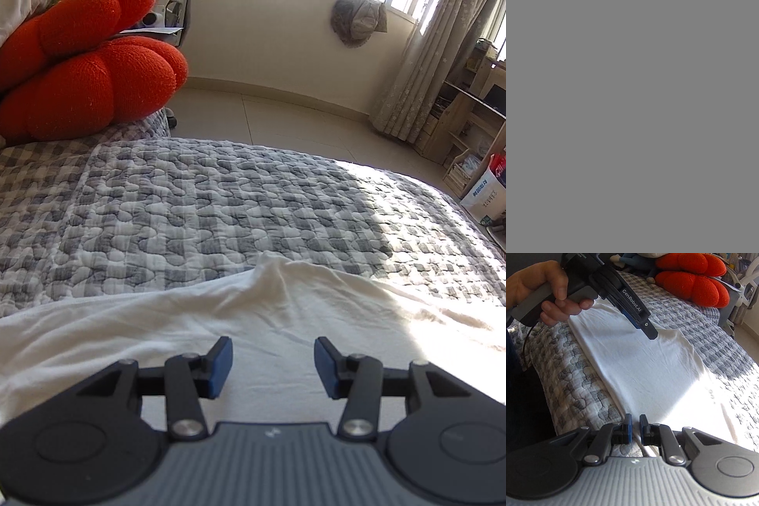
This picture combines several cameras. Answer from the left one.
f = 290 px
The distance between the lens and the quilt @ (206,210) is 279 millimeters.
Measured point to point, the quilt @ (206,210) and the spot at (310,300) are 135 millimeters apart.
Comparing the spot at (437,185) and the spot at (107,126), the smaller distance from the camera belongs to the spot at (107,126).
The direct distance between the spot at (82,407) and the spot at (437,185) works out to 2152 millimeters.
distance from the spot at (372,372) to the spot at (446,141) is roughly 2639 millimeters
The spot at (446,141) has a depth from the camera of 1938 millimeters.
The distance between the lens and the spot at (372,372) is 87 millimeters.
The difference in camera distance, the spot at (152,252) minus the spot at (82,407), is 169 millimeters.
